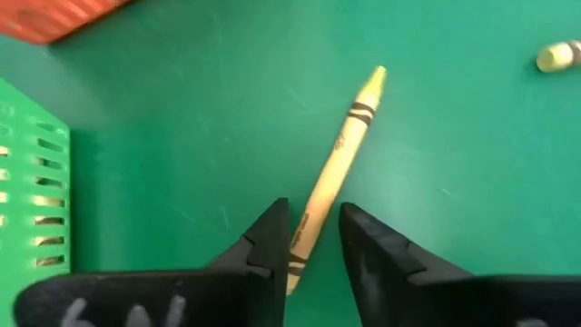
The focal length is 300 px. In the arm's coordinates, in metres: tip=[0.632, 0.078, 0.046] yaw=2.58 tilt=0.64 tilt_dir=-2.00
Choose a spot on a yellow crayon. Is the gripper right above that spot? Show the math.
Yellow crayon: pixel (338, 154)
Going straight down, the gripper lands at: (322, 215)
Error right in the image ≈ 0.006 m
Error up in the image ≈ 0.022 m
Image right, in the arm's axes = (cos(yaw), sin(yaw)) = (cos(2.58), sin(2.58)) = (-0.846, 0.533)
Image up, in the arm's axes = (-sin(yaw), cos(yaw)) = (-0.533, -0.846)
Move = error right * image right + error up * image up = 0.006 * (-0.846, 0.533) + 0.022 * (-0.533, -0.846) = (-0.017, -0.015) m
Target = tip + move = (0.632, 0.078) + (-0.017, -0.015) = (0.615, 0.063) m
Distance to move = sqrt((-0.017)^2 + (-0.015)^2) = 0.023 m
Lined up (within 0.02 m)? 0.023 >= 0.02, so no
